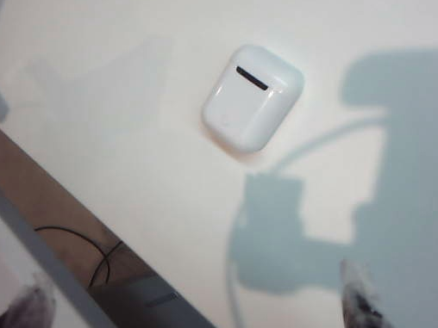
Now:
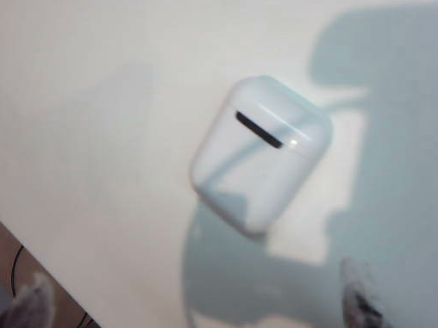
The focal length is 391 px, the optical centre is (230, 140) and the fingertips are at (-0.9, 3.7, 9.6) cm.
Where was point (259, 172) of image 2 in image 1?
[252, 107]
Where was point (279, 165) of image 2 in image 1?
[266, 102]
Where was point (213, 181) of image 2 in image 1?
[218, 115]
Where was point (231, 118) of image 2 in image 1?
[233, 71]
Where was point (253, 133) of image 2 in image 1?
[248, 81]
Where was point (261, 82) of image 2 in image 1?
[255, 49]
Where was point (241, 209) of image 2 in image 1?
[239, 133]
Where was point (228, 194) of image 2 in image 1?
[229, 124]
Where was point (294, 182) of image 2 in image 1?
[276, 115]
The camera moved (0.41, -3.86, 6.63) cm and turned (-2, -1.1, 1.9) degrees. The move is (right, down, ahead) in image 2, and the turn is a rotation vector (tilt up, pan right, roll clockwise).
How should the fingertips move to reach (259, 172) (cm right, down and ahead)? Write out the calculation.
Match in image 1: (252, 107)
Lens distortion: small
With the camera's turn undone = (252, 107) rotated by (2, 1.1, -1.9) degrees = (258, 92)
Disparity in y = 92 − 172 = -80 px
Pixels from centre = 92 − 140 = -48 px
Depth = (focal length × move down − pixels from centre × move ahead) / disparity = (391 × (-3.86) − (-48) × 6.63) / (-80) = (-1509.26 − (-318.24)) / (-80) = -1191.02 / (-80) = 14.9 cm
Right of the camera = (x − centre x) × depth / focal length = (259 − 230) × 14.9 / 391 = 1.1 cm
Down from the camera = (y − centre y) × depth / focal length = (172 − 140) × 14.9 / 391 = 1.2 cm
From the fingertips = (right, down, depth) − fingertips = (1.1, 1.2, 14.9) − (-0.9, 3.7, 9.6) = (2.0, -2.5, 5.3) cm
Would the fingertips close on that exact spot? no
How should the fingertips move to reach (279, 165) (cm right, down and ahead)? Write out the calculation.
Match in image 1: (266, 102)
Lens distortion: small
With the camera's turn undone = (266, 102) rotated by (2, 1.1, -1.9) degrees = (272, 87)
Disparity in y = 87 − 165 = -78 px
Pixels from centre = 87 − 140 = -53 px
Depth = (focal length × move down − pixels from centre × move ahead) / disparity = (391 × (-3.86) − (-53) × 6.63) / (-78) = (-1509.26 − (-351.39)) / (-78) = -1157.87 / (-78) = 14.8 cm
Right of the camera = (x − centre x) × depth / focal length = (279 − 230) × 14.8 / 391 = 1.9 cm
Down from the camera = (y − centre y) × depth / focal length = (165 − 140) × 14.8 / 391 = 0.9 cm
From the fingertips = (right, down, depth) − fingertips = (1.9, 0.9, 14.8) − (-0.9, 3.7, 9.6) = (2.8, -2.8, 5.2) cm
Would the fingertips close on that exact spot? no
